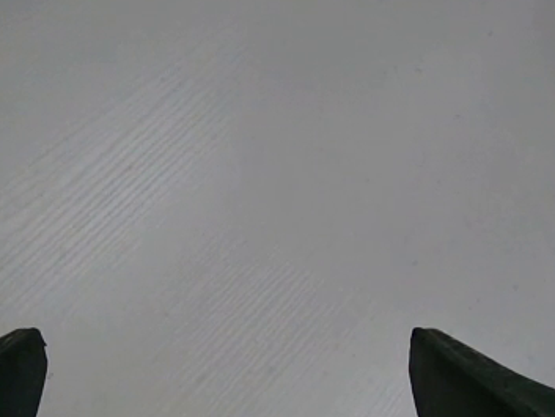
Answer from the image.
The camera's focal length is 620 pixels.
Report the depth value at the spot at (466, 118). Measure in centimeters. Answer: 47.0 centimeters.
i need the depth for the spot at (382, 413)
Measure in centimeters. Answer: Approximately 36.8 centimeters.
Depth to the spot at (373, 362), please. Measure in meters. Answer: 0.377 meters, roughly.
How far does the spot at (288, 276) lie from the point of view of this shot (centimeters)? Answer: About 37.3 centimeters.
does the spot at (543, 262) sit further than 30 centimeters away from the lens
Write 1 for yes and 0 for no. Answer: 1
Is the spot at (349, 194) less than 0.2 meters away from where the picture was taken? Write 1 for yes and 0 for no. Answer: 0
